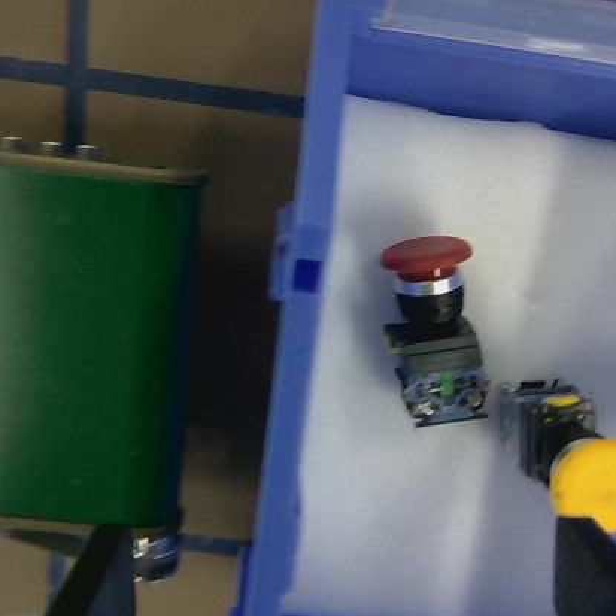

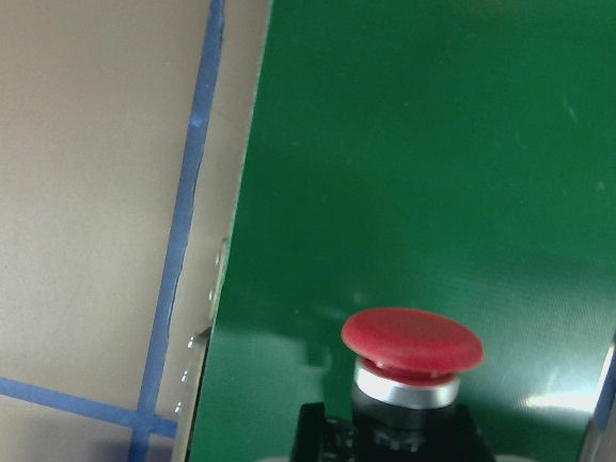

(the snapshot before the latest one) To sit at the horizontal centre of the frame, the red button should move left.
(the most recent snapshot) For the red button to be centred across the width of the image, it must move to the left.
